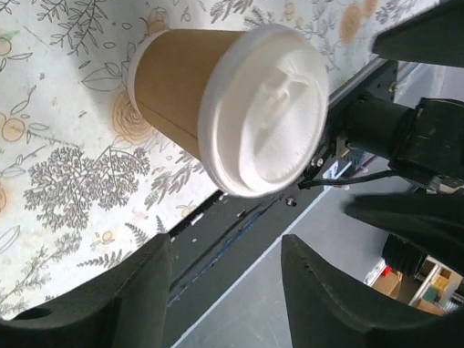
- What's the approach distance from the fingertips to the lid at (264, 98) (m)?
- I'd say 0.066 m.
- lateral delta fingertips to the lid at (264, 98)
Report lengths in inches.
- Probably 0.7 in right.
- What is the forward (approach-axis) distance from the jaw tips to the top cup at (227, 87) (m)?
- 0.062 m from the fingertips.
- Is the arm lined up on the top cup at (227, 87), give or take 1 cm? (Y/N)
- N
